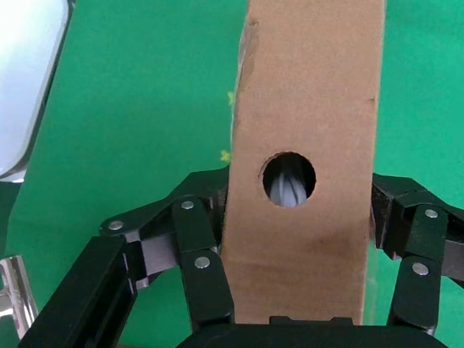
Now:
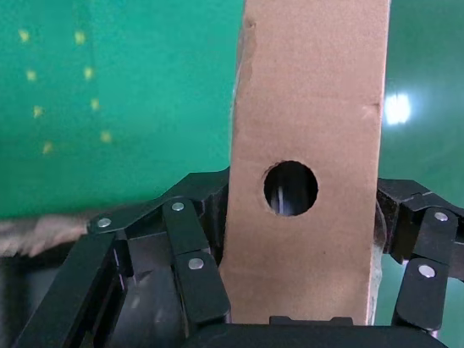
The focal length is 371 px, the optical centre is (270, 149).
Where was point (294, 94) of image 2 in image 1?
moved
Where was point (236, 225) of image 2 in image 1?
moved
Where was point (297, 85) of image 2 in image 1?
moved
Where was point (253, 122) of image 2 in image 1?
moved
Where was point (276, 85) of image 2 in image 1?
moved
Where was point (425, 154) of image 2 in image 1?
out of view
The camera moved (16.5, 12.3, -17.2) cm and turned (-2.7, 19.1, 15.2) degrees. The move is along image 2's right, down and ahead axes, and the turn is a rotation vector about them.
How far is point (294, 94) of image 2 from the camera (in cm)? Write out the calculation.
Match in image 1: it moved, so can't triangulate
Depth: about 11.9 cm
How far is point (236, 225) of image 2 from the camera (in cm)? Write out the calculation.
Match in image 1: it moved, so can't triangulate
Depth: about 12.0 cm
